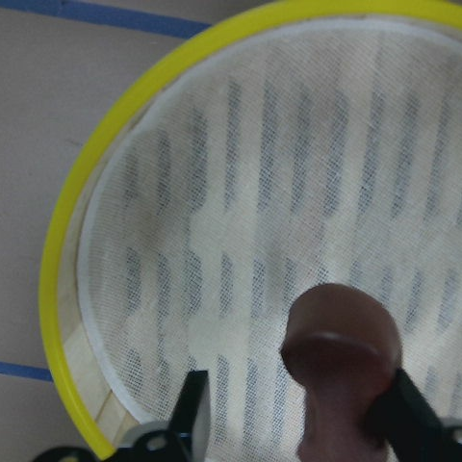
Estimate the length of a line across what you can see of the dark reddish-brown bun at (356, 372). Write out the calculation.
Real size: about 3.3 cm
Edge pixels: (289, 372), (395, 372)
Size in the image = 395 - 289 = 106 px
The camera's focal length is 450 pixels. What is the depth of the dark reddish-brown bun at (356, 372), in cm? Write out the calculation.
Distance from the camera = focal length * real size / size in the image = 450 * 3.3 / 106 = 14.0 cm
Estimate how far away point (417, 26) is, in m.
0.15
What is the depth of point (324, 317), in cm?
14.2
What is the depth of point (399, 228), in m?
0.19
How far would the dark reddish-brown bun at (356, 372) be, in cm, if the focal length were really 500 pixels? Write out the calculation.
Distance from the camera = focal length * real size / size in the image = 500 * 3.3 / 106 = 15.6 cm
